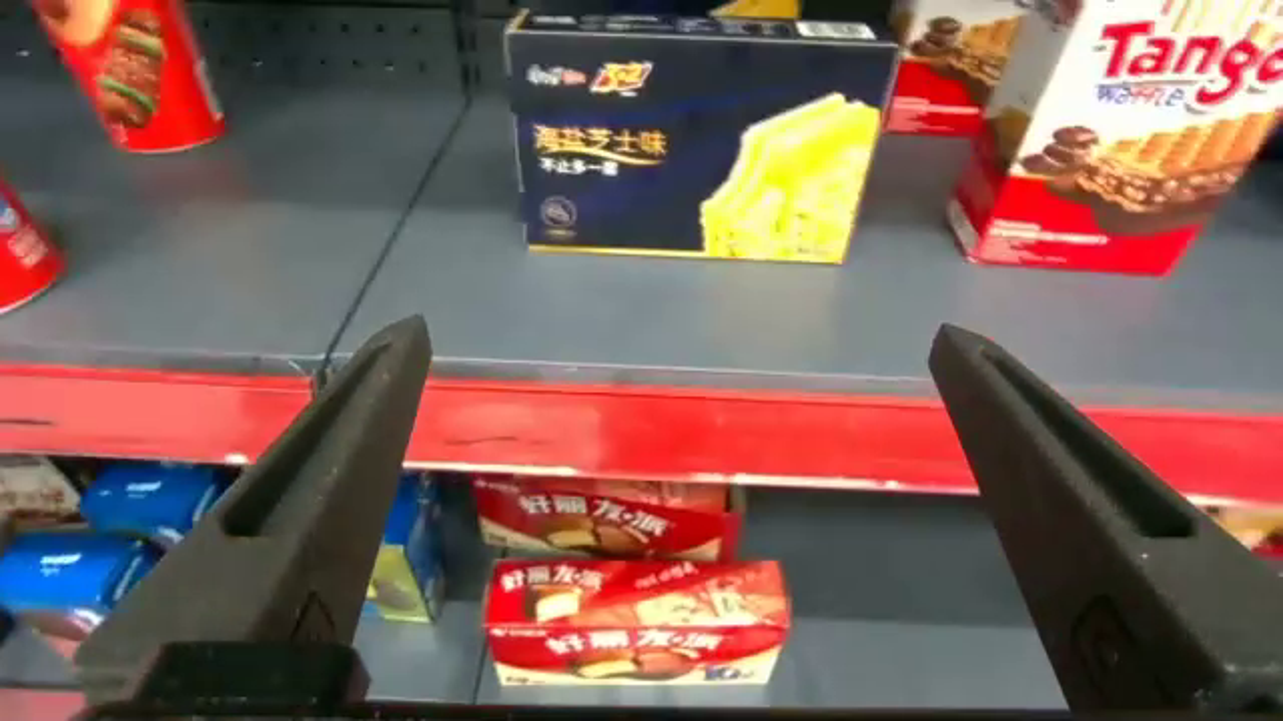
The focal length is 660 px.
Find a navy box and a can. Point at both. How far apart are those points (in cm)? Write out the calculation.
Navy box: at (696, 121), depth ~ 29.5 cm
Can: at (123, 39), depth ~ 36.5 cm
Difference in the image plane ~ 32.5 cm
Depth difference = 36.5 - 29.5 = 7.0 cm
Distance = sqrt(difference in the image plane**2 + depth difference**2) = sqrt(32.5**2 + 7.0**2) = 33.2 cm
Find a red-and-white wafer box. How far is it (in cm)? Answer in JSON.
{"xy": [1133, 107], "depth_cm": 28.1}
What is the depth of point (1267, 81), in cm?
26.8
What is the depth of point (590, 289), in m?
0.316
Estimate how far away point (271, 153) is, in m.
0.406
